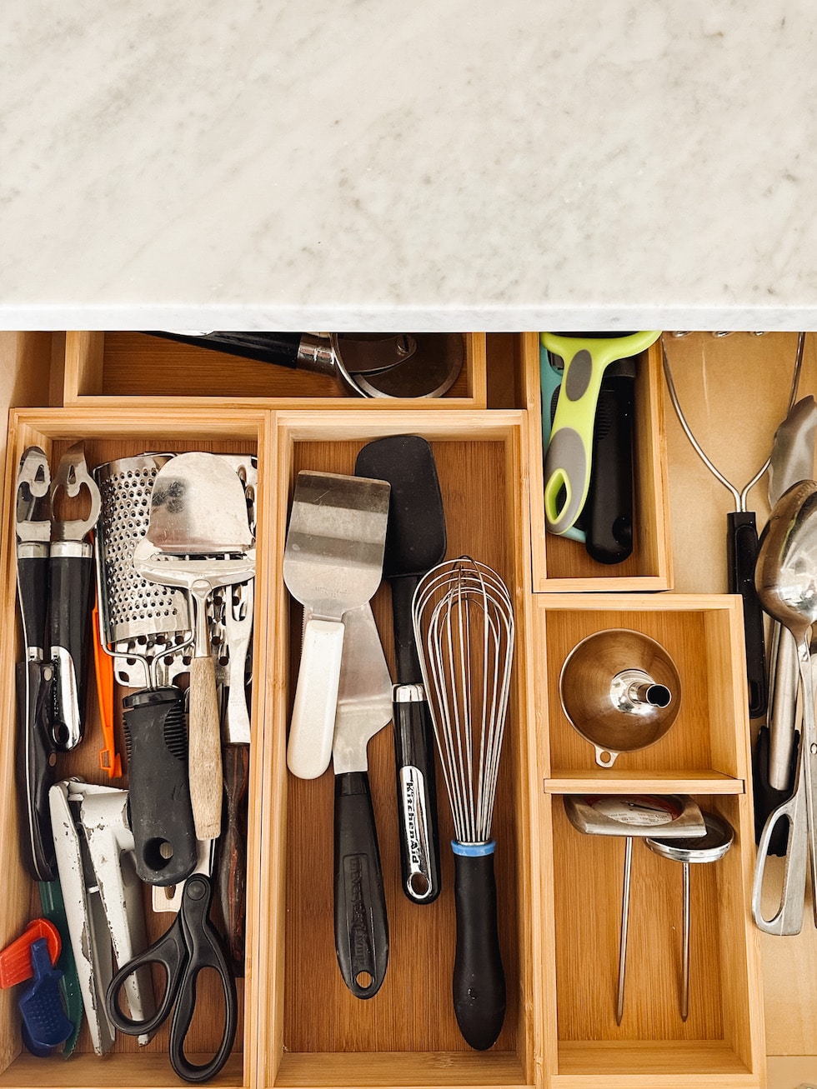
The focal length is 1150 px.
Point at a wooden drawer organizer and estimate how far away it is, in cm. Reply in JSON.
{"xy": [223, 378], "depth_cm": 68.2}
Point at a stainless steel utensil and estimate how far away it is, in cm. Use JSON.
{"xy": [468, 761], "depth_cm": 63.7}
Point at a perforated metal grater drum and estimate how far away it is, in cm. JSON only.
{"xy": [142, 650], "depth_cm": 63.5}
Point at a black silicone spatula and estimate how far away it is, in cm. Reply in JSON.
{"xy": [408, 692], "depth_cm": 63.2}
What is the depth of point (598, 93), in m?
0.37
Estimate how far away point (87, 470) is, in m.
0.66
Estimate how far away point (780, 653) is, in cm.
63.9
